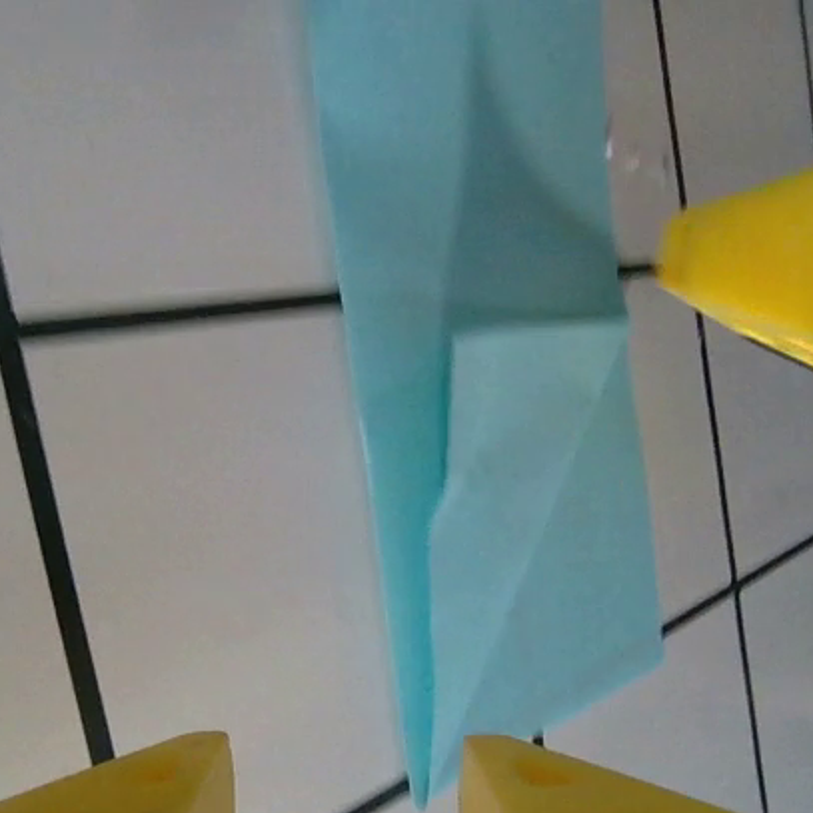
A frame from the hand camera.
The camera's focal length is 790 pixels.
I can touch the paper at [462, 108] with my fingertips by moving 27 millimeters right, 69 millimeters up and 128 millimeters forward.
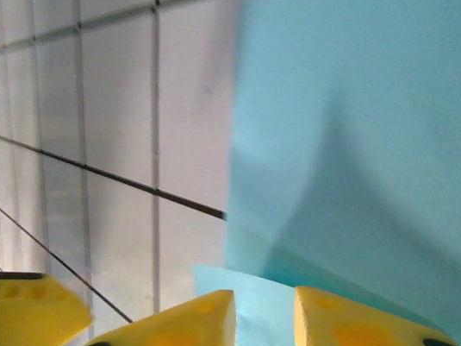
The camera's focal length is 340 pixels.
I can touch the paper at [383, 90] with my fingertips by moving 37 millimeters right, 50 millimeters up and 39 millimeters forward.
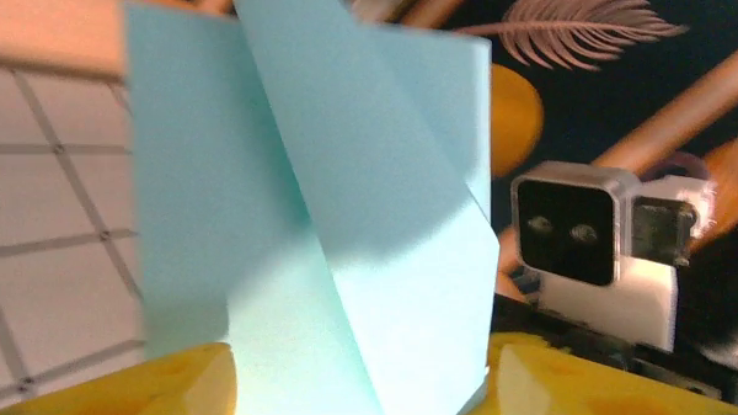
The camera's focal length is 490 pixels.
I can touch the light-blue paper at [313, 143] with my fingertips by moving 12 millimeters left, 33 millimeters up and 33 millimeters forward.
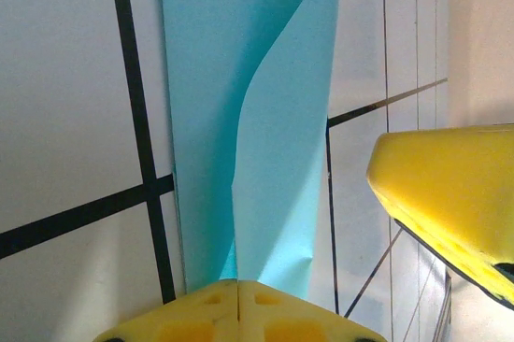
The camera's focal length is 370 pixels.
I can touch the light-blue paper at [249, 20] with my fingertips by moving 5 millimeters right, 62 millimeters up and 49 millimeters forward.
